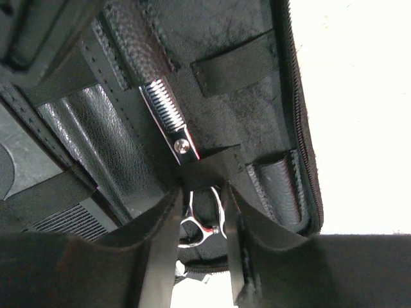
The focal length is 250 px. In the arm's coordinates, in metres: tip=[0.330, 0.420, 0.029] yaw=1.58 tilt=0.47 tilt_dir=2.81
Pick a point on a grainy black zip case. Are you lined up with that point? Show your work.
Grainy black zip case: at (244, 39)
Where the gripper would land: (203, 189)
Error right in the picture ≈ 0.019 m
Error up in the picture ≈ 0.081 m
Picture right, in the arm's axes = (cos(yaw), sin(yaw)) = (cos(1.58), sin(1.58)) = (-0.009, 1.000)
Picture up, in the arm's axes = (-sin(yaw), cos(yaw)) = (-1.000, -0.009)
Move = error right * picture right + error up * picture up = 0.019 * (-0.009, 1.000) + 0.081 * (-1.000, -0.009) = (-0.081, 0.018) m
New position = tip + move = (0.330, 0.420) + (-0.081, 0.018) = (0.249, 0.438) m
Distance to move = sqrt((-0.081)^2 + 0.018^2) = 0.083 m
Lined up (within 0.02 m)? 0.083 >= 0.02, so no
